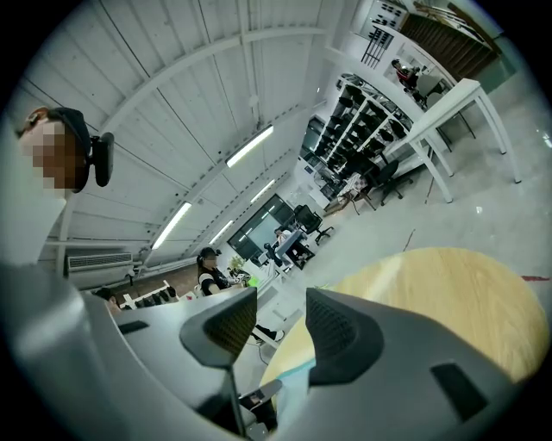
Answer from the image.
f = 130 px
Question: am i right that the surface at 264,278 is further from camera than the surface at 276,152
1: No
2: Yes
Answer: 1: No

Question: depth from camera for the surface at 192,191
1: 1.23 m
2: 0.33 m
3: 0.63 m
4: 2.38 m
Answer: 4: 2.38 m

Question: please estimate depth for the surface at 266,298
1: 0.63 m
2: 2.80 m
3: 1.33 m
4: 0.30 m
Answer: 3: 1.33 m

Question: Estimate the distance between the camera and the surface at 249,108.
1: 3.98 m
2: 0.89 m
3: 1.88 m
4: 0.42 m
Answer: 3: 1.88 m

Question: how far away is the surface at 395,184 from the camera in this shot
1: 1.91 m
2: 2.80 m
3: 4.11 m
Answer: 1: 1.91 m

